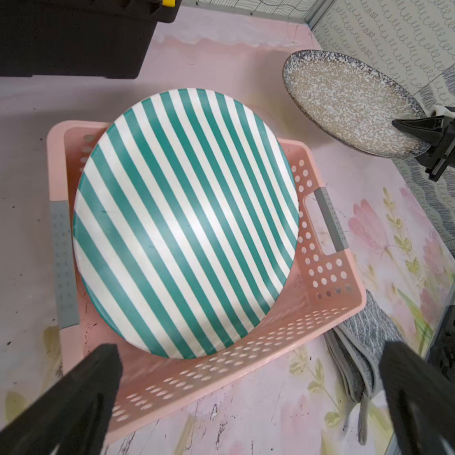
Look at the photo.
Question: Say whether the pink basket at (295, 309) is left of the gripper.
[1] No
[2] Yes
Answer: [1]

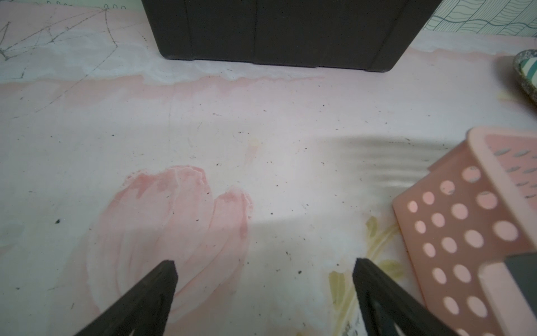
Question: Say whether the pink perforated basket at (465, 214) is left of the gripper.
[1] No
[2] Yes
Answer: [1]

